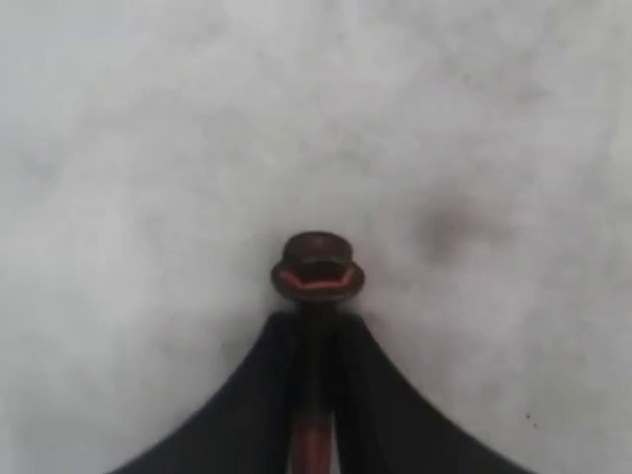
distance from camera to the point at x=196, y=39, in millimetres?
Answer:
Around 107 millimetres.
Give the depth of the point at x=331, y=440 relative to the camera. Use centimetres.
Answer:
Somewhere near 11.4 centimetres.
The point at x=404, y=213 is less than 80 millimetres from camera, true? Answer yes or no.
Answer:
No
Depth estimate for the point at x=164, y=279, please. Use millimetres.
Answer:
I'd estimate 122 millimetres.
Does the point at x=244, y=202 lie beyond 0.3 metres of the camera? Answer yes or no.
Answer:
No
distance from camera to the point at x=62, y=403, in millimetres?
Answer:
Estimated at 131 millimetres.
